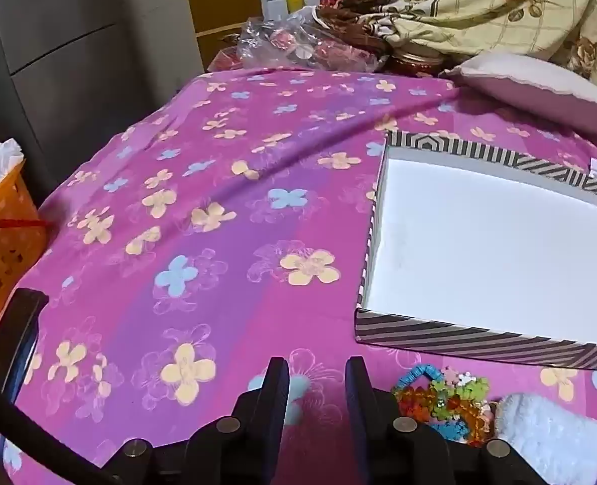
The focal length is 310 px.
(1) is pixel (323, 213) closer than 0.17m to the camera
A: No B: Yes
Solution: A
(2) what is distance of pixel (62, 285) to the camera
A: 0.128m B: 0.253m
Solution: B
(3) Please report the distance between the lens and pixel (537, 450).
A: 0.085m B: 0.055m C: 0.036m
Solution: A
